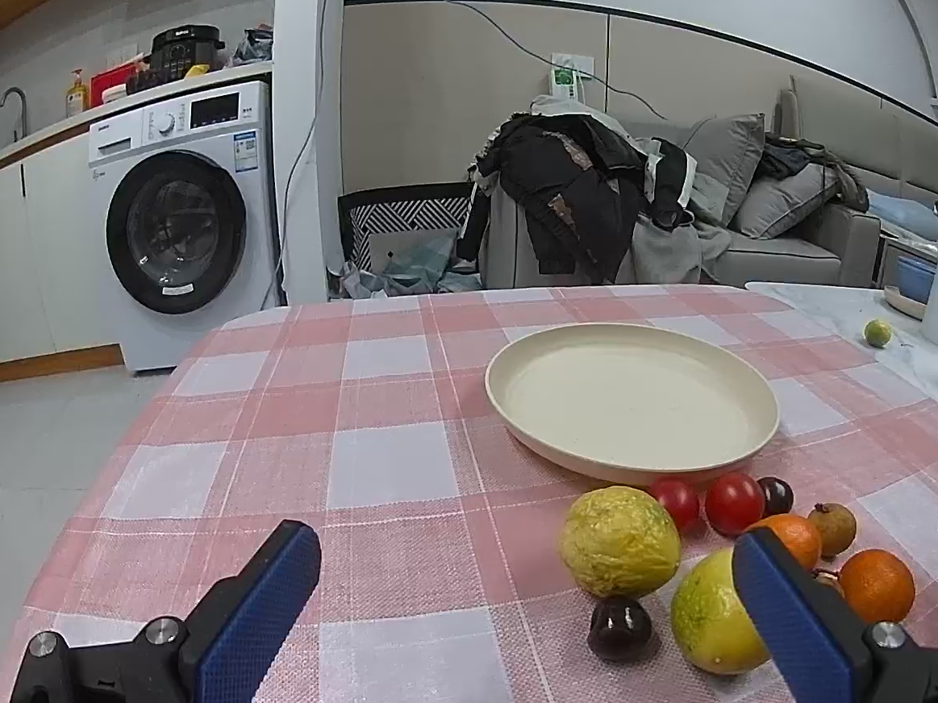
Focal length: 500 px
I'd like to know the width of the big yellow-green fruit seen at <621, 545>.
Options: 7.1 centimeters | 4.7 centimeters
4.7 centimeters

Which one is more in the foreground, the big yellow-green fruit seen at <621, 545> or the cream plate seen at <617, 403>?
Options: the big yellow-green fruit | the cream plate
the big yellow-green fruit

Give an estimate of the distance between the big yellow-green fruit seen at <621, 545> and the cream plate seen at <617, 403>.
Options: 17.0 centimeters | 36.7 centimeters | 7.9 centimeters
17.0 centimeters

